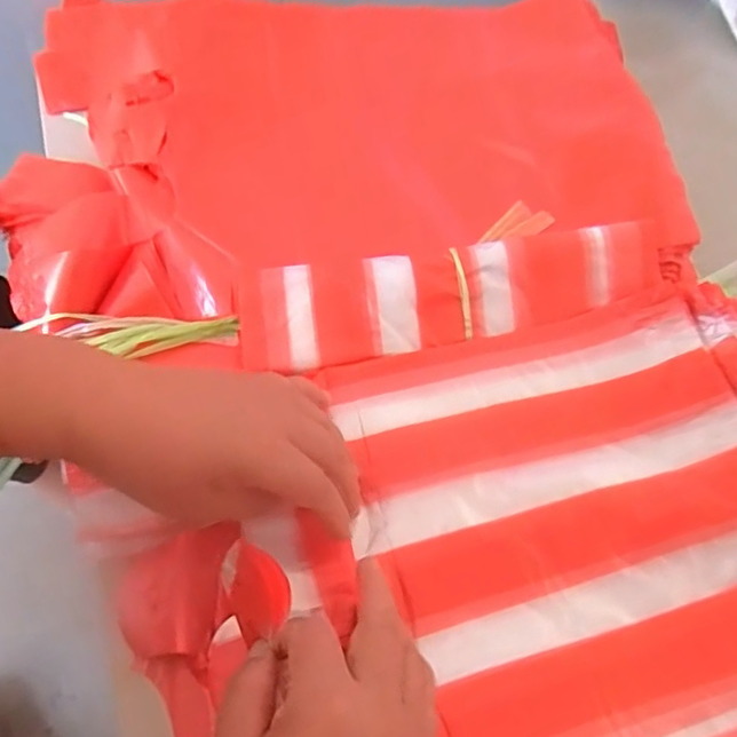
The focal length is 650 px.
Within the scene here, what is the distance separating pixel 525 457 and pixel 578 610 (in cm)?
9.5

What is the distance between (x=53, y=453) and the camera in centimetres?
29.8

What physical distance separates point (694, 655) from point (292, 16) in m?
0.622

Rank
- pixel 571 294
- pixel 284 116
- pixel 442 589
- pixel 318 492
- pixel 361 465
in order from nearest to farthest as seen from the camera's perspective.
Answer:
1. pixel 318 492
2. pixel 442 589
3. pixel 361 465
4. pixel 571 294
5. pixel 284 116

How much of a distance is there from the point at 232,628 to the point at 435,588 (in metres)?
0.115

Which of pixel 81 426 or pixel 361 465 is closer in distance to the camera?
pixel 81 426

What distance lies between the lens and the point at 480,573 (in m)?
0.372

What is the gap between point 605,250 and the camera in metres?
0.474

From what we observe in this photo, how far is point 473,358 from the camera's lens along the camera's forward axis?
1.481 ft

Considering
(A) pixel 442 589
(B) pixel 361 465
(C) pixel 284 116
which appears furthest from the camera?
(C) pixel 284 116

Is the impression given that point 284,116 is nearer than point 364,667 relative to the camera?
No

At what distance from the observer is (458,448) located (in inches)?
16.41

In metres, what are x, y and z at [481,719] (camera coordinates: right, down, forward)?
(0.059, 0.182, 0.337)

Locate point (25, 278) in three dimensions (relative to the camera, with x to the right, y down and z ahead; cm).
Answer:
(-24.8, -6.5, 46.8)

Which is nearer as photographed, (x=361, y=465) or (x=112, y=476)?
(x=112, y=476)

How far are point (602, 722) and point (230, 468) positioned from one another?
234 mm

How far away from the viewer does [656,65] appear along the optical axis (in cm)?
81.5

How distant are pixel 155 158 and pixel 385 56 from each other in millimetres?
239

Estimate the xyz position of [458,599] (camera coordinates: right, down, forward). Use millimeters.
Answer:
(51, 131, 367)

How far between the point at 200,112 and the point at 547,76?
0.312 m

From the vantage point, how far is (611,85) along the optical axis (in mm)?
567

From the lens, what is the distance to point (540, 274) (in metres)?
0.472

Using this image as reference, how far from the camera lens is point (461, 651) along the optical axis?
355 millimetres
